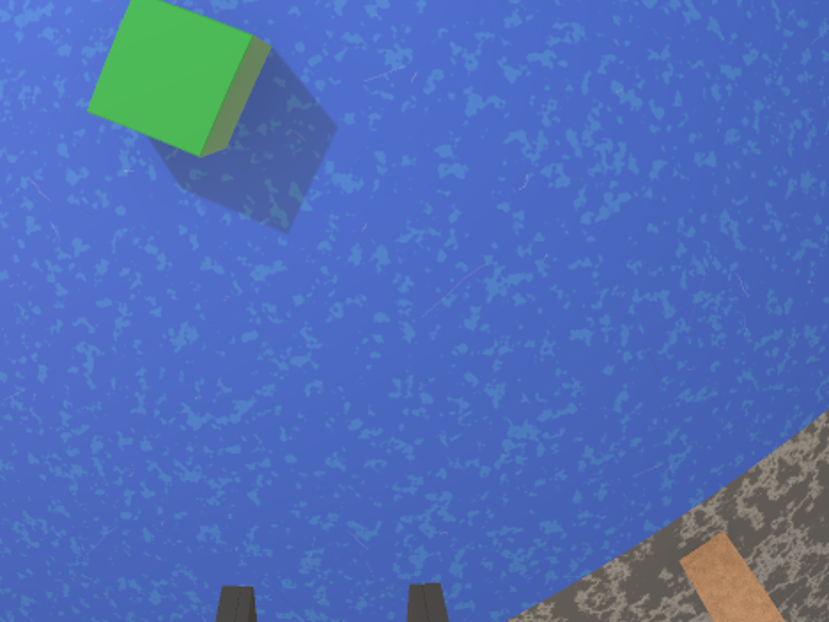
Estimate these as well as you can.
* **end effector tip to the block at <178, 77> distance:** 0.15 m
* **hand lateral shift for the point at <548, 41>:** Right 0.08 m
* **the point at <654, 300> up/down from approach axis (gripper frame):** Up 0.02 m
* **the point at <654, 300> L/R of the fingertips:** Right
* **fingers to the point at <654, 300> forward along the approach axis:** 0.14 m
